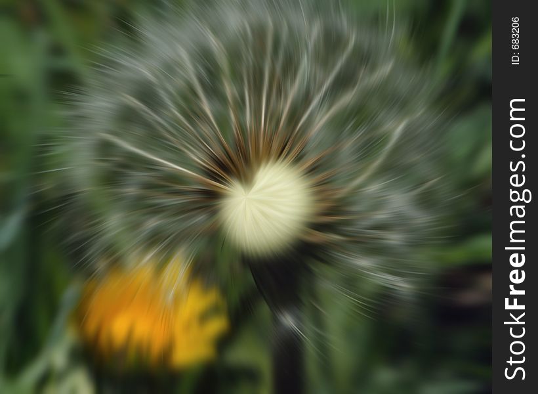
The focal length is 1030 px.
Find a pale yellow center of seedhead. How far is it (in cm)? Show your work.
Position in the image: (267, 209)
Endpoints: (232, 241), (304, 176)
Span in the image = sqrt((304 - 232)^2 + (241 - 176)^2) = 97 px
Real span: about 1.0 cm
Distance = focal length * real span / span in the image = 1030 * 1.0 / 97 = 10.6 cm
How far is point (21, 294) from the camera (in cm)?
12.7
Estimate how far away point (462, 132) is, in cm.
12.5
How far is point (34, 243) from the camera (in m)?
0.12
